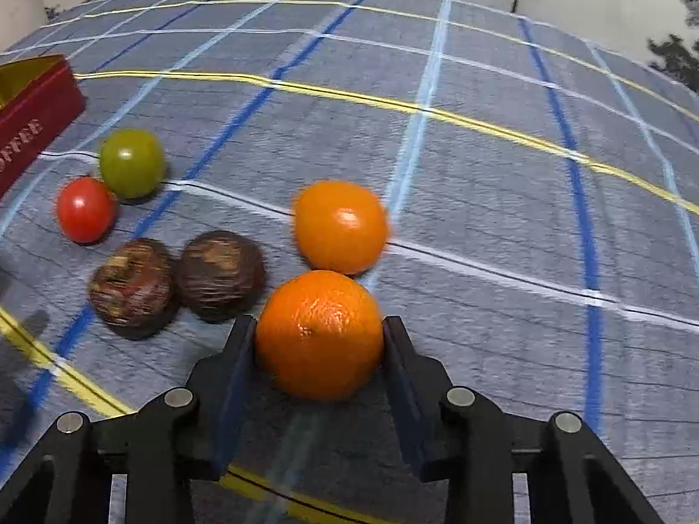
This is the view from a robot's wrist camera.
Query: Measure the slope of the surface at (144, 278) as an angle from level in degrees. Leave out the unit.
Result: 20
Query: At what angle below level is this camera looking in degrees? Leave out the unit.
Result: 55
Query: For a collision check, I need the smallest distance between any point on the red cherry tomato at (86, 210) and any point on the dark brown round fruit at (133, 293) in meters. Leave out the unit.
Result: 0.035
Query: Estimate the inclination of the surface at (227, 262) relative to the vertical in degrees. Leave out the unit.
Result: 82
